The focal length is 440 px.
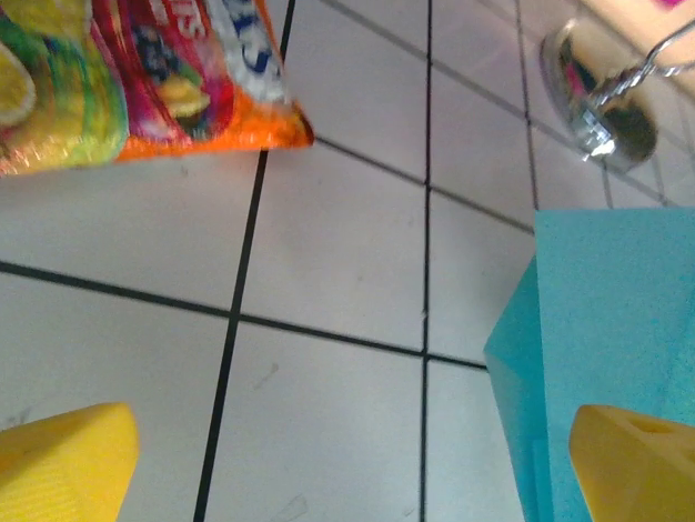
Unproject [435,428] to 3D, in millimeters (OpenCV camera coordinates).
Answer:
(43, 82, 213)

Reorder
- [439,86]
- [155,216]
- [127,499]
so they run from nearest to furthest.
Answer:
[127,499]
[155,216]
[439,86]

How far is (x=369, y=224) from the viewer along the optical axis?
22.9 centimetres

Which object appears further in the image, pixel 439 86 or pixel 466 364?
pixel 439 86

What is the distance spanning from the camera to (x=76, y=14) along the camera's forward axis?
0.151 m

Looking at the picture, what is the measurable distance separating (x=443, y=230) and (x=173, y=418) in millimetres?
172

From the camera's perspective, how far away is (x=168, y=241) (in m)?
0.173

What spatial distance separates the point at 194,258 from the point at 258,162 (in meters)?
0.057

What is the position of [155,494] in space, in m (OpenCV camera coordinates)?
(-0.065, 0.079, 0.146)

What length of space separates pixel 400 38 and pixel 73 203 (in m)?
0.225

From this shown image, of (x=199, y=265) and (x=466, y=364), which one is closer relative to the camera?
(x=199, y=265)

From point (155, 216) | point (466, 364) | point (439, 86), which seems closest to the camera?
point (155, 216)

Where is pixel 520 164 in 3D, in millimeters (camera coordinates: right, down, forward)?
(125, -70, 319)

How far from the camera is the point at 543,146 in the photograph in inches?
13.52

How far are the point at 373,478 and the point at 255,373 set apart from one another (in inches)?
2.75

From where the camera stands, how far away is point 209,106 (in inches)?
6.72

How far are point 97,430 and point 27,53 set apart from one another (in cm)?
12.7

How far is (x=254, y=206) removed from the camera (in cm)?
19.8

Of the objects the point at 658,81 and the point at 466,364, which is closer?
the point at 466,364

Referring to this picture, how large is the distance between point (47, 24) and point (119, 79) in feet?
0.084

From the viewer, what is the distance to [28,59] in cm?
13.9

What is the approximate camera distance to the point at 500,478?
0.224 metres

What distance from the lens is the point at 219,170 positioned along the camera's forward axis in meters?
0.194
